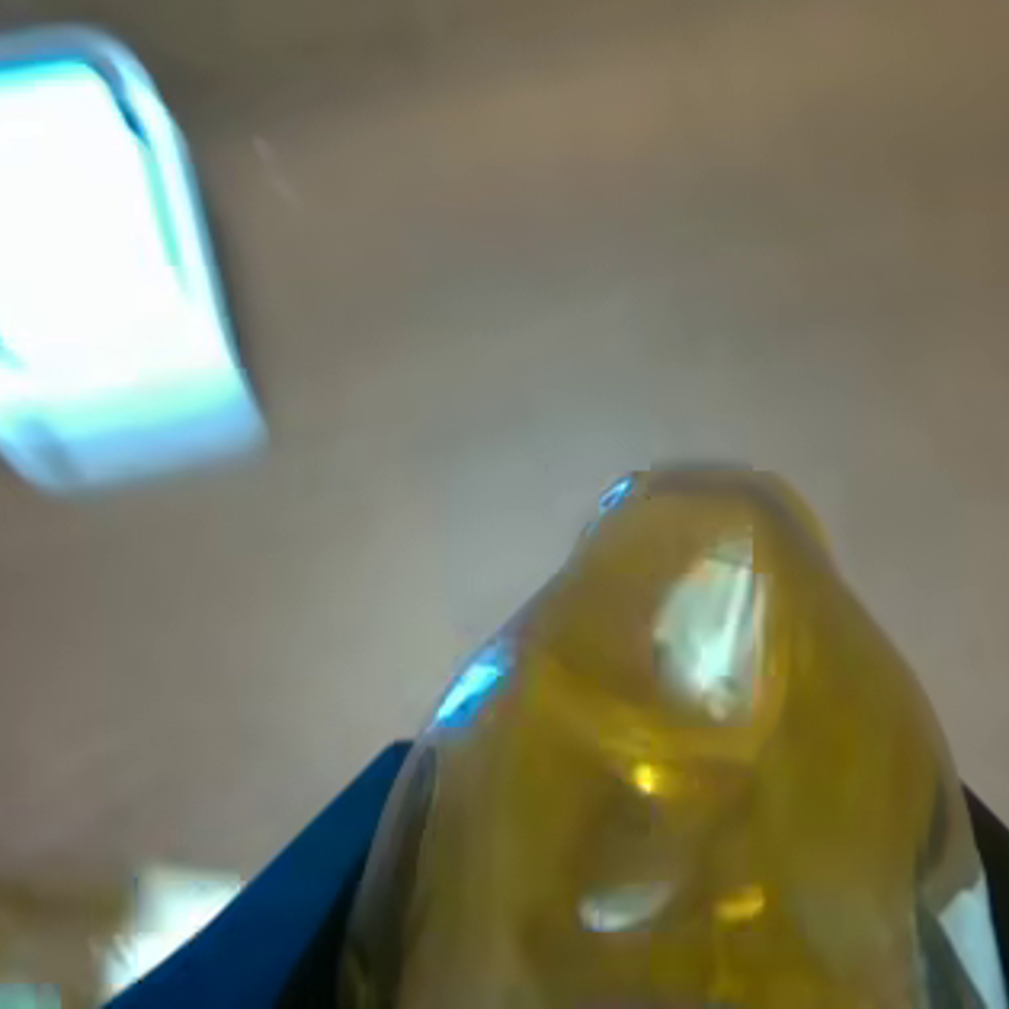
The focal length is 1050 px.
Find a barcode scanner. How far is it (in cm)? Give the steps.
Position in the image: (59, 254)
Edges: (3, 33), (121, 482)
Size in pixels = sqrt((121 - 3)**2 + (482 - 33)**2) = 464 px
True size ~ 16.5 cm
Distance = focal length * true size / size in pixels = 1050 * 16.5 / 464 = 37.3 cm
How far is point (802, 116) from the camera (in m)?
0.487
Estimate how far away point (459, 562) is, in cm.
40.6
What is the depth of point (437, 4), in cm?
46.7
